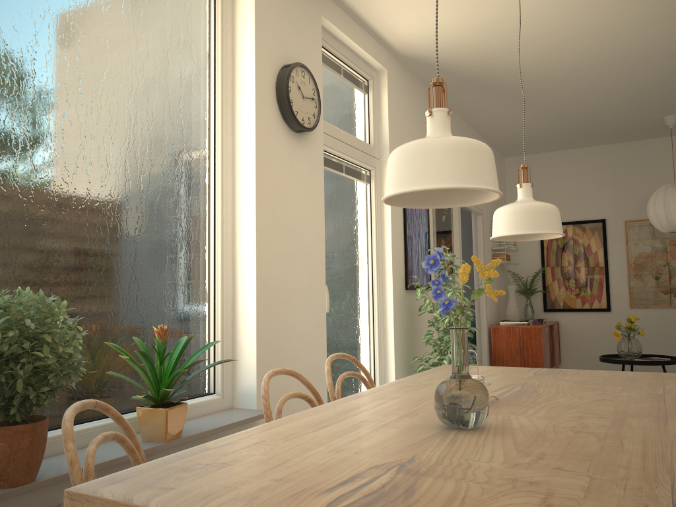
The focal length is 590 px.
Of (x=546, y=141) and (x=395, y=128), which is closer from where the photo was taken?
(x=395, y=128)

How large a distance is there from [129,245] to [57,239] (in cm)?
32

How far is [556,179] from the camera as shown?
752 centimetres

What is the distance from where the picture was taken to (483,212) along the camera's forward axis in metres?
6.68

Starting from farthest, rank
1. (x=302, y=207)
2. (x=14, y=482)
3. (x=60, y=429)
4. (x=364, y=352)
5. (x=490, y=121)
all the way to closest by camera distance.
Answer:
(x=490, y=121) → (x=364, y=352) → (x=302, y=207) → (x=60, y=429) → (x=14, y=482)

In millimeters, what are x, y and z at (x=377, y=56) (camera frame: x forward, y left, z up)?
(4236, -284, 1395)

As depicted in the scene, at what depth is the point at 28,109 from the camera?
200 centimetres

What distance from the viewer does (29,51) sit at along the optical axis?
79.4 inches

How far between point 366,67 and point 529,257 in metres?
4.30

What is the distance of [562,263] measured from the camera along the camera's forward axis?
7394 millimetres

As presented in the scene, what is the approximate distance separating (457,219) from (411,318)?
1.61 m

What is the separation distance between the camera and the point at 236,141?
291cm

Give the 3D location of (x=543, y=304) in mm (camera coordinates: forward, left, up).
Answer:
(7467, -2623, -699)

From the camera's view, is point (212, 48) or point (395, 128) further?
point (395, 128)

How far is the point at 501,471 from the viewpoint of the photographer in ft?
3.04

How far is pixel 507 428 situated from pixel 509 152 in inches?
268

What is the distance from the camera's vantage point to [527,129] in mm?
6523

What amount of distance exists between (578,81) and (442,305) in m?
4.53

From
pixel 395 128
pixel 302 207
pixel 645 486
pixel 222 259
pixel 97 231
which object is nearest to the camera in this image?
pixel 645 486

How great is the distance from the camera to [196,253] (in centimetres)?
270

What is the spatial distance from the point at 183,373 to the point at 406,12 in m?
2.80

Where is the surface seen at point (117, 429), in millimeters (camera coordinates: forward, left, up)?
(2208, 830, -680)

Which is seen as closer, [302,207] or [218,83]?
[218,83]
